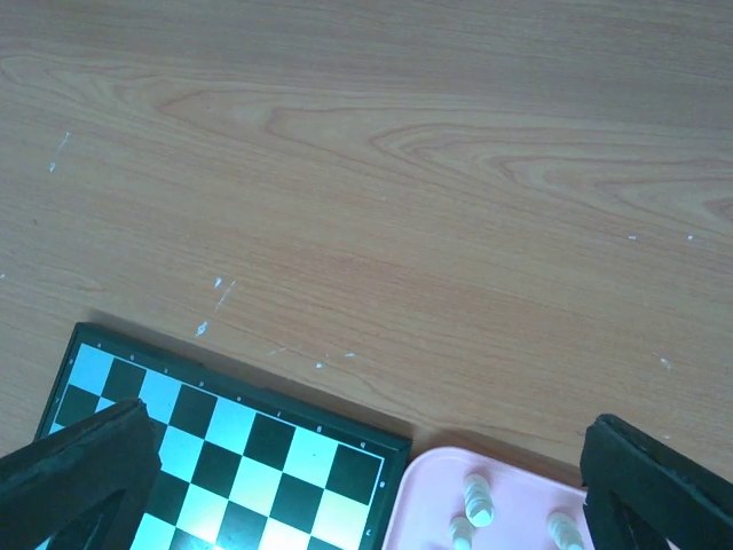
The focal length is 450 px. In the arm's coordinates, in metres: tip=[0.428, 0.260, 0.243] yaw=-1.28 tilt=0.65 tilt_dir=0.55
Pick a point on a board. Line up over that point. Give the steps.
Board: at (266, 470)
Going straight down, the gripper lands at: (435, 380)
Offset right in the picture: about -0.117 m
Offset up in the picture: about -0.063 m
Picture right, in the arm's axes = (cos(yaw), sin(yaw)) = (cos(-1.28), sin(-1.28)) = (0.287, -0.958)
Picture up, in the arm's axes = (-sin(yaw), cos(yaw)) = (0.958, 0.287)
Move = offset right * picture right + offset up * picture up = -0.117 * (0.287, -0.958) + (-0.063) * (0.958, 0.287) = (-0.094, 0.094) m
New position = tip + move = (0.428, 0.260) + (-0.094, 0.094) = (0.334, 0.354) m
Distance to move = sqrt((-0.094)^2 + 0.094^2) = 0.133 m
Lined up before moving (within 0.02 m)? 0.133 >= 0.02, so no
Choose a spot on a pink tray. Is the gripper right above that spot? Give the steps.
Pink tray: at (525, 497)
Going straight down, the gripper lands at: (435, 380)
Offset right in the picture: about 0.057 m
Offset up in the picture: about -0.074 m
Picture right, in the arm's axes = (cos(yaw), sin(yaw)) = (cos(-1.28), sin(-1.28)) = (0.287, -0.958)
Picture up, in the arm's axes = (-sin(yaw), cos(yaw)) = (0.958, 0.287)
Move = offset right * picture right + offset up * picture up = 0.057 * (0.287, -0.958) + (-0.074) * (0.958, 0.287) = (-0.055, -0.076) m
New position = tip + move = (0.428, 0.260) + (-0.055, -0.076) = (0.373, 0.184) m
Distance to move = sqrt((-0.055)^2 + (-0.076)^2) = 0.094 m
Lined up (within 0.02 m)? 0.094 >= 0.02, so no
